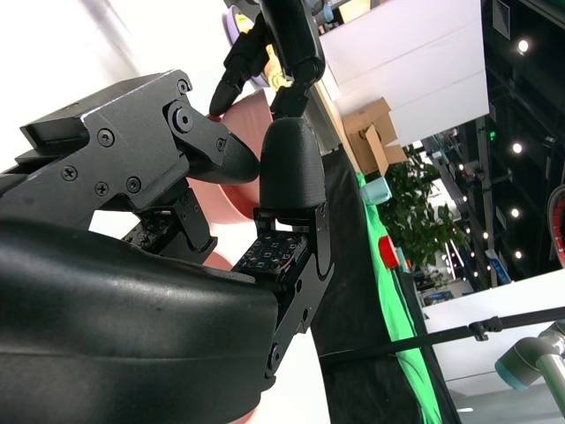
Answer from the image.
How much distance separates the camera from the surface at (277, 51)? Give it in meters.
0.32 meters

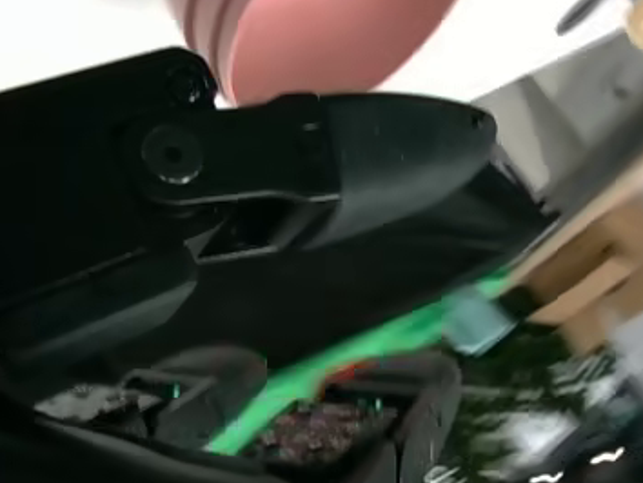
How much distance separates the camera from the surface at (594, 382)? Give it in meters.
3.93 meters

